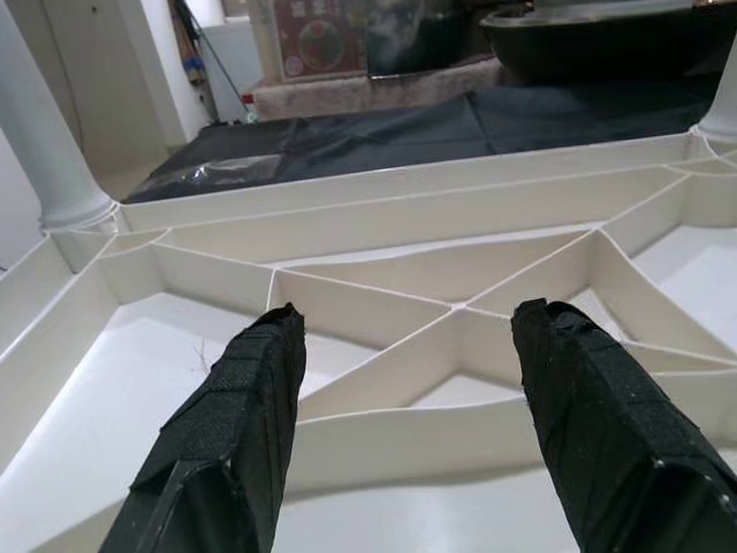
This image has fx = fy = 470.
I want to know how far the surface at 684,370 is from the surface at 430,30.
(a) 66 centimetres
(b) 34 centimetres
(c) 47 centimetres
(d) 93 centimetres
d
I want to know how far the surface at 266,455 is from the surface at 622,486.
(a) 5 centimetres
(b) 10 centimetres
a
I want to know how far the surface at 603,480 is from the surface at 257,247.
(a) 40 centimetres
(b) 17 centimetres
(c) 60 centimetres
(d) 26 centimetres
d
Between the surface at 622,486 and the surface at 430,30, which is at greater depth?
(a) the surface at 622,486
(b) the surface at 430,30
b
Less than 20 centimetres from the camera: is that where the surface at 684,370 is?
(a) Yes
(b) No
a
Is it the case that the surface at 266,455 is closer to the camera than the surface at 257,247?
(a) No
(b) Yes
b
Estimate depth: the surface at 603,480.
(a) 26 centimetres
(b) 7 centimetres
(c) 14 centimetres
b
